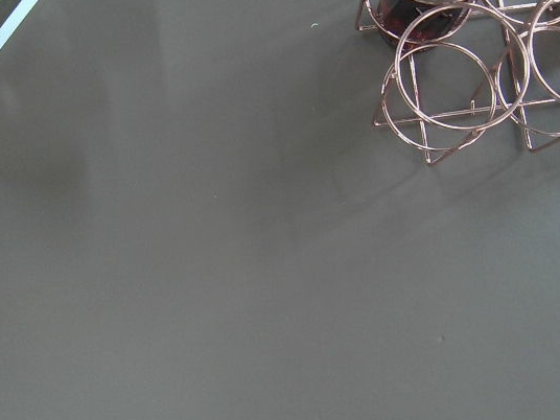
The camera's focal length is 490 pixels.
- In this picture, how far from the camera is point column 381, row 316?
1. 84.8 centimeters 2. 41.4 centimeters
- 2
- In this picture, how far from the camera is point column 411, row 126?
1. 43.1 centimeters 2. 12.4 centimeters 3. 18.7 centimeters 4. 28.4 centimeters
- 1
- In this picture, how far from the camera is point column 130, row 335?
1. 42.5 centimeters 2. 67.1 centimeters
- 1
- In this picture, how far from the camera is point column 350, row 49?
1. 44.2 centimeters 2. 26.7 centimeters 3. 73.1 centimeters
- 1
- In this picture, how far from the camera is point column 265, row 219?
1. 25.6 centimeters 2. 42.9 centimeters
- 2
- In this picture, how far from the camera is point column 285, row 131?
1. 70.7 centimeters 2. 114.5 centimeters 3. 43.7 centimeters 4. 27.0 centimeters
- 3
